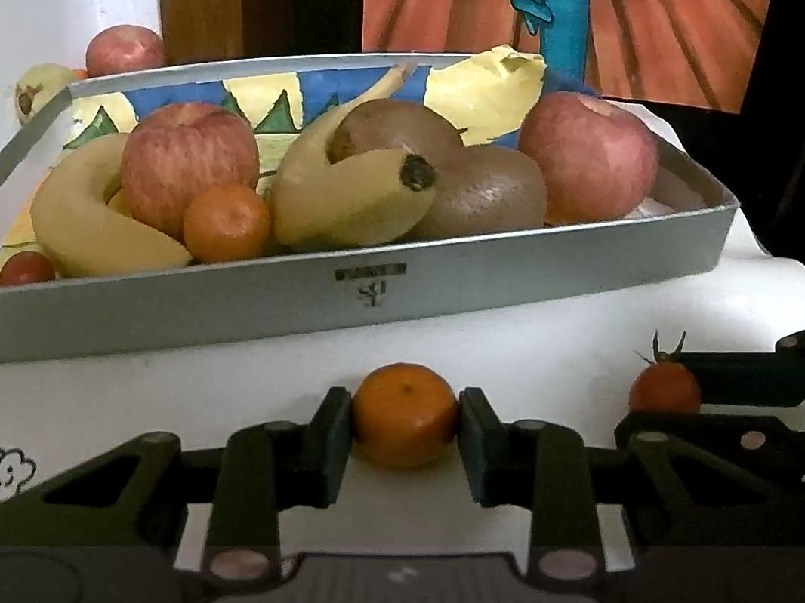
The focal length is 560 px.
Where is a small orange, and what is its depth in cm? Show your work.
Position in the image: (405, 409)
Opposite edges: (404, 363), (404, 468)
Apparent size = 468 − 363 = 105 px
True size ≈ 3.0 cm
Distance = focal length × true size ÷ apparent size = 560 × 3.0 ÷ 105 = 16.0 cm
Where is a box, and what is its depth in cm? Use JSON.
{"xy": [673, 235], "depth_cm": 21.1}
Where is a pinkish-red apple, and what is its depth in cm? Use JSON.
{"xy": [186, 146], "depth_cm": 20.8}
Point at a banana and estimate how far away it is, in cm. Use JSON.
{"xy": [86, 238], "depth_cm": 19.8}
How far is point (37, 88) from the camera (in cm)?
32.1
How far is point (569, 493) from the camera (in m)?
0.079
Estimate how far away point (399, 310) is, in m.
0.200
